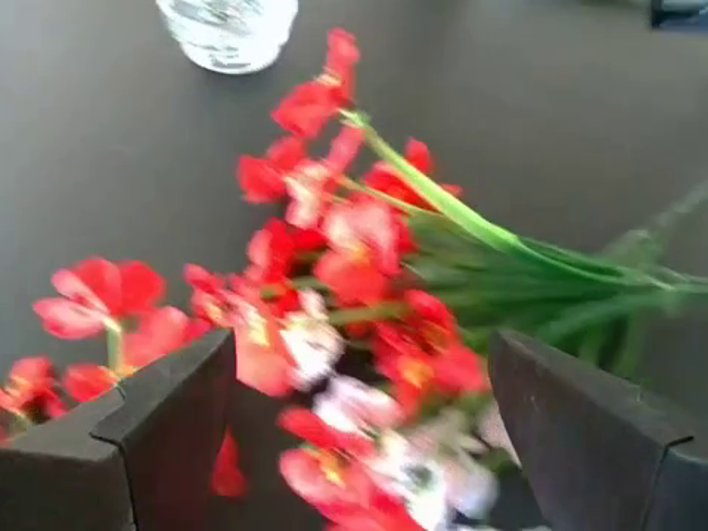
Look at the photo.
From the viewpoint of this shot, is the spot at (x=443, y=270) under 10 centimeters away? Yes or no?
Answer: No
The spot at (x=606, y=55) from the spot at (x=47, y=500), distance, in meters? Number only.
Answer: 0.389
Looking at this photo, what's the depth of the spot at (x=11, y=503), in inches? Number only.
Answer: 1.4
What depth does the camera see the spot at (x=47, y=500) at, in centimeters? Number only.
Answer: 4.0
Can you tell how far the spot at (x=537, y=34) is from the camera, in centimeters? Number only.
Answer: 33.4
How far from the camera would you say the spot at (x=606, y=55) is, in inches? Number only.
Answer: 13.1
